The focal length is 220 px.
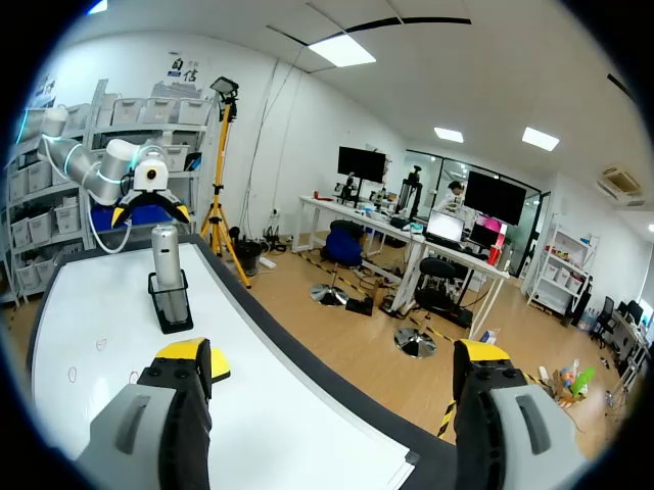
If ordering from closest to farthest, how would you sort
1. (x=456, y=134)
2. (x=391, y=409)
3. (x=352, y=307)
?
(x=391, y=409)
(x=352, y=307)
(x=456, y=134)

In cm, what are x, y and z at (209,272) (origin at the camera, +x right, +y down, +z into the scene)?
(-34.9, 6.3, 54.3)

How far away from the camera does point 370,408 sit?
270 millimetres

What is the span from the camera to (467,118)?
2.58 meters

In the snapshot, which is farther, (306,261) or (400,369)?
(306,261)

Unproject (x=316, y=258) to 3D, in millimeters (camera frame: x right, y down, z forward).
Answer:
(-209, 115, 2785)

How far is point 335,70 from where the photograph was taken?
2266mm

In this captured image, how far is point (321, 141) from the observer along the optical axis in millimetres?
3141

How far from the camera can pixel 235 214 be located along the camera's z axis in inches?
99.39

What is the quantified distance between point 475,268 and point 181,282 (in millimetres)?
1721

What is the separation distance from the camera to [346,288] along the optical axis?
2229mm

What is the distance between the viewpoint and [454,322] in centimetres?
191.1

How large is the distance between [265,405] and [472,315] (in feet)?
8.11

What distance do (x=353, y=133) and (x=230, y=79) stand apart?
8.104 feet

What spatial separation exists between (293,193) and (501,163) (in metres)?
4.95

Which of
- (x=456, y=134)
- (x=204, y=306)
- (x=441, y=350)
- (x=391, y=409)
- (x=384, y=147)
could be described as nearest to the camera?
(x=204, y=306)

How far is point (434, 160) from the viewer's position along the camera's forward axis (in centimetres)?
497.4

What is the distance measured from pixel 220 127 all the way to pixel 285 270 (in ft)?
6.02

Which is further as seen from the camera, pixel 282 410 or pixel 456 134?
pixel 456 134

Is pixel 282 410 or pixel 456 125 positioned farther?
pixel 456 125

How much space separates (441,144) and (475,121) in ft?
6.83

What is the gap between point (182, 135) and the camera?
61.14 inches

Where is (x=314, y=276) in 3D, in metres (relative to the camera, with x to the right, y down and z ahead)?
(-0.198, 0.286, 2.333)
